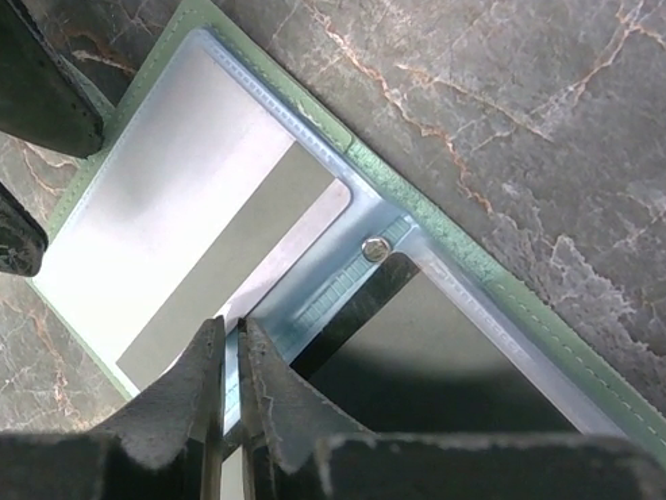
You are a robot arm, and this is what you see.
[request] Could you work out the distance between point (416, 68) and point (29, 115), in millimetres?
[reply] 100 mm
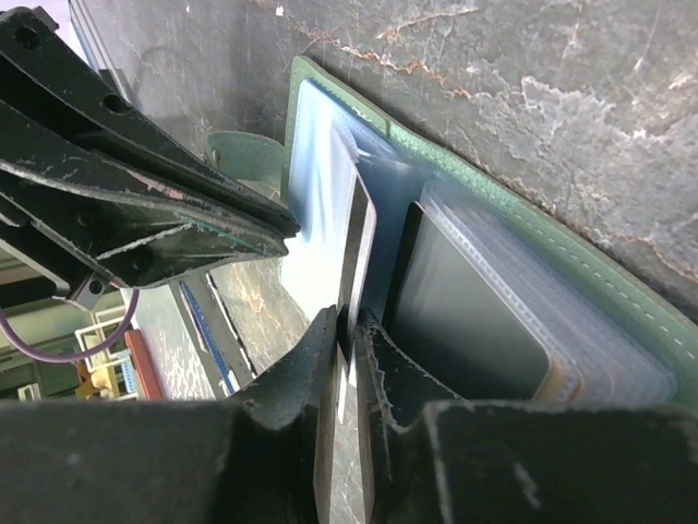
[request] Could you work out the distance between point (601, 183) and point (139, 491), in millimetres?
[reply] 90 mm
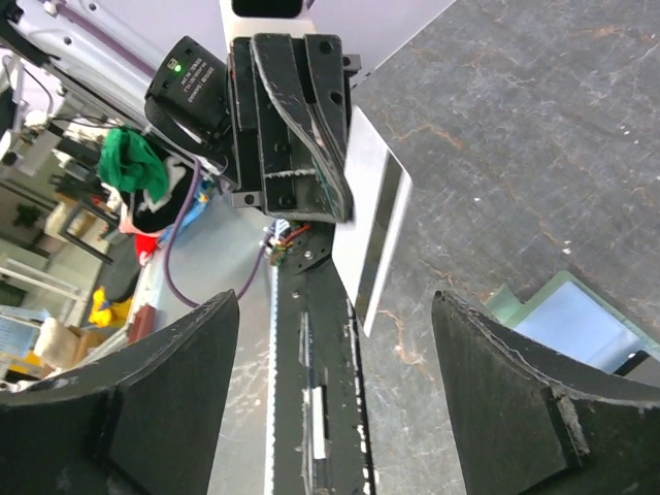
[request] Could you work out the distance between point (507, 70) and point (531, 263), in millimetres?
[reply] 250 mm
